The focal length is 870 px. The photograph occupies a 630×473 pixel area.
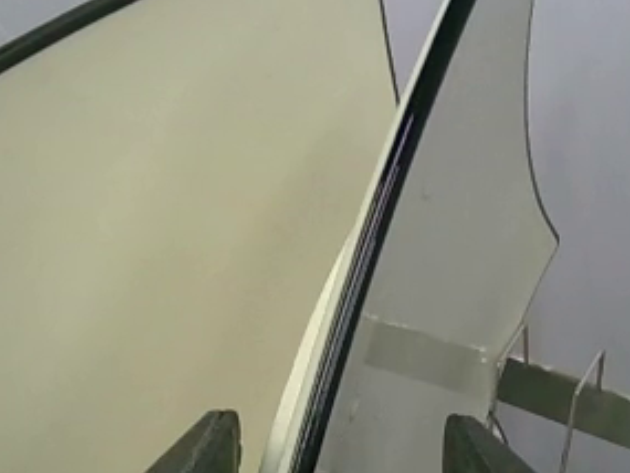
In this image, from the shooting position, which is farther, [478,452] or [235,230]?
[235,230]

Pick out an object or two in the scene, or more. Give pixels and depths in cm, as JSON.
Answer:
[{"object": "large cream plate", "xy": [34, 292], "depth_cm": 17.7}]

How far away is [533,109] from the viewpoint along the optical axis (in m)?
0.415

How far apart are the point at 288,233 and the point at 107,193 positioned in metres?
0.059

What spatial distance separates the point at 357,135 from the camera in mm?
256

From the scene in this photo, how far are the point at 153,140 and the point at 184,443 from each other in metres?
0.091

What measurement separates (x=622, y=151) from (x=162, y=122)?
274mm

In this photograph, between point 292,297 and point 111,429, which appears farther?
point 292,297

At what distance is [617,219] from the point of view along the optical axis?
42.8 cm

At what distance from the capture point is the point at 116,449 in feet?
0.633

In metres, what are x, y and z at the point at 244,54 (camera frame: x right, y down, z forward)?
(-0.017, -0.044, 0.219)

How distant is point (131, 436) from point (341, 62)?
0.118 meters

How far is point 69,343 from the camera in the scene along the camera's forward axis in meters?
0.183

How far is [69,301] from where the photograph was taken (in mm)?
183

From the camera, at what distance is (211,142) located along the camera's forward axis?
21.2 cm

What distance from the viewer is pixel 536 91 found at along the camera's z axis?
1.345 ft

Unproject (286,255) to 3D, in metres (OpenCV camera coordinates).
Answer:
(-0.008, 0.005, 0.235)

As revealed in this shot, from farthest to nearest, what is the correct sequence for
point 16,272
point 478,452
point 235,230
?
point 235,230, point 16,272, point 478,452
